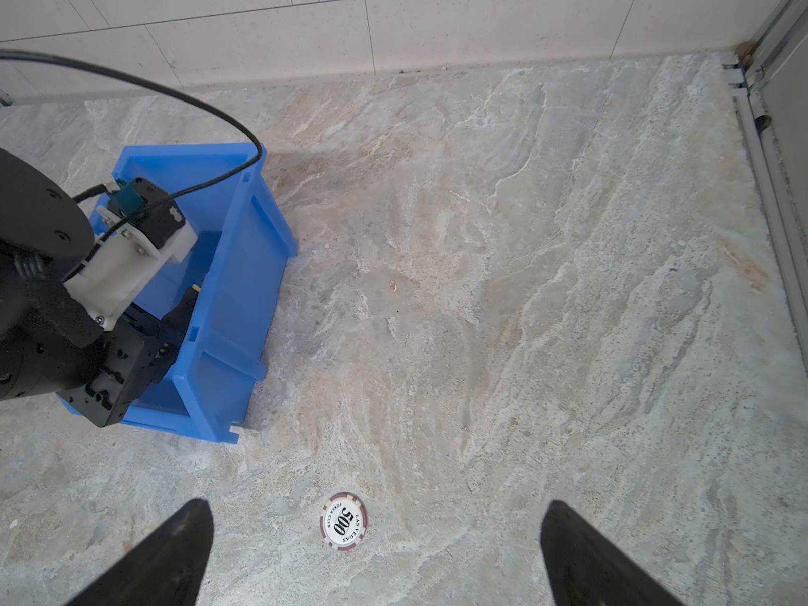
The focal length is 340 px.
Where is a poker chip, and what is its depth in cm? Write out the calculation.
Pixel: (344, 512)
Opposite edges: (320, 517), (366, 525)
Span in the image = √((366 − 320)² + (525 − 517)²) = 47 px
True span ≈ 4.1 cm
Depth = focal length × true span ÷ span in the image = 340 × 4.1 ÷ 47 = 29.7 cm
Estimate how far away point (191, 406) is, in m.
0.252
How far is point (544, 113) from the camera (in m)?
0.408
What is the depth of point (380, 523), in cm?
28.2
